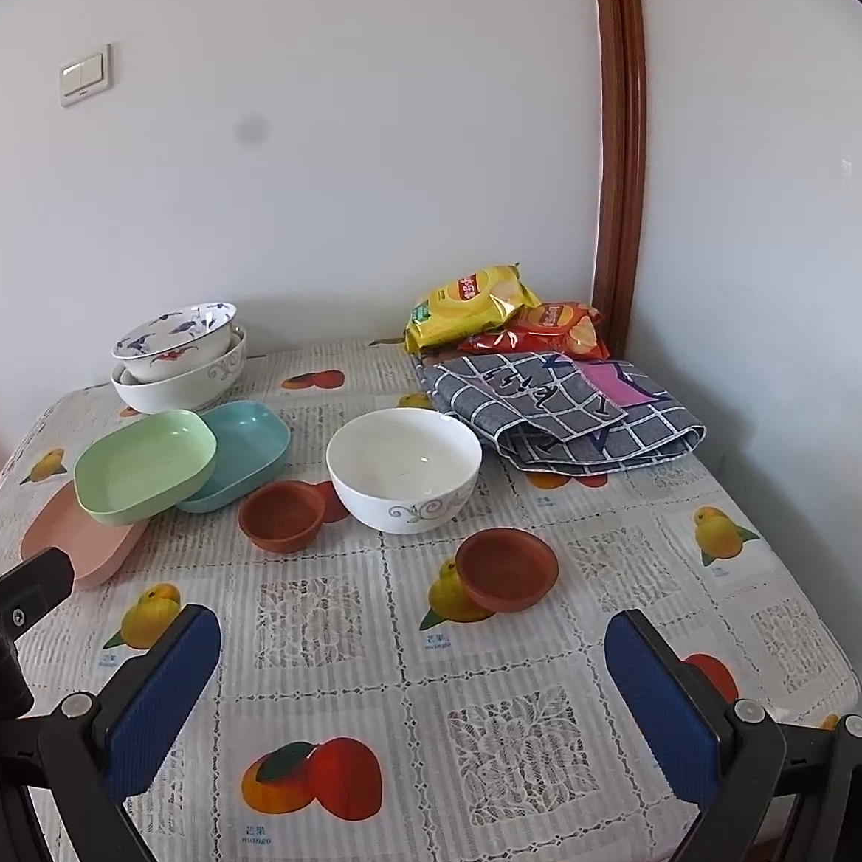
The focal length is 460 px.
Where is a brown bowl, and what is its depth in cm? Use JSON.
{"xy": [508, 569], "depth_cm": 32.2}
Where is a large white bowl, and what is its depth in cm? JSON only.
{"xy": [184, 392], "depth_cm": 48.5}
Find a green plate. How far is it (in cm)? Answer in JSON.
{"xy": [159, 459], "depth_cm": 40.7}
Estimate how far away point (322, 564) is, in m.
0.351
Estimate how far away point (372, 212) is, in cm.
58.4
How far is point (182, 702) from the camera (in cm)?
8.3
